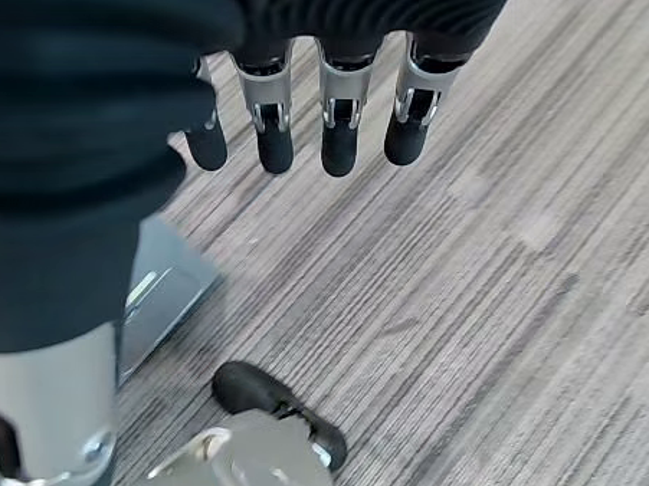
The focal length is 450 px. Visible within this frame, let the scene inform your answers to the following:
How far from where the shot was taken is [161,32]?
0.06 m

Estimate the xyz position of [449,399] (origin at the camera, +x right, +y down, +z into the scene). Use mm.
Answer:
(149, 186, 537)

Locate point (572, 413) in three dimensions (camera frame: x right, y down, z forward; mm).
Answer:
(284, 197, 525)

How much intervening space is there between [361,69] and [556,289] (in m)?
0.52

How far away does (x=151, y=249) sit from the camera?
1.516 feet

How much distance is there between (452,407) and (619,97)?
1.611ft

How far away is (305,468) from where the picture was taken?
0.31m

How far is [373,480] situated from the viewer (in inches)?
20.29

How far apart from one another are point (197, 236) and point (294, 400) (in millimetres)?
280

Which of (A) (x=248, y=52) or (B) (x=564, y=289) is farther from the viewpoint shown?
(B) (x=564, y=289)

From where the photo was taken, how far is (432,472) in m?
0.51

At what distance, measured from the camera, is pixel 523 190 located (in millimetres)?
623

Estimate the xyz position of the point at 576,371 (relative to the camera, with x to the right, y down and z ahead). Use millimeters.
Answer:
(295, 152, 539)

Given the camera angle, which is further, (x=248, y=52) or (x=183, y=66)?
(x=248, y=52)

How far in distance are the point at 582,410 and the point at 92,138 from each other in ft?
1.99

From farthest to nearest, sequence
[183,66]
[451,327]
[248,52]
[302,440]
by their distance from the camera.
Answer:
[451,327] > [302,440] > [248,52] > [183,66]

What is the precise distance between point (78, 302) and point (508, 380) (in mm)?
562

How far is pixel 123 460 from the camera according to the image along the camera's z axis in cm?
53.8

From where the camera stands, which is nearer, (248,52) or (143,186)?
(143,186)

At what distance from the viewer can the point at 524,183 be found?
627 millimetres

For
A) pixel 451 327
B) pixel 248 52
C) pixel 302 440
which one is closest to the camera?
pixel 248 52

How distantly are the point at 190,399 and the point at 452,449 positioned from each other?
0.32 m

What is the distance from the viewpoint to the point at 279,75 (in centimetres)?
14.6
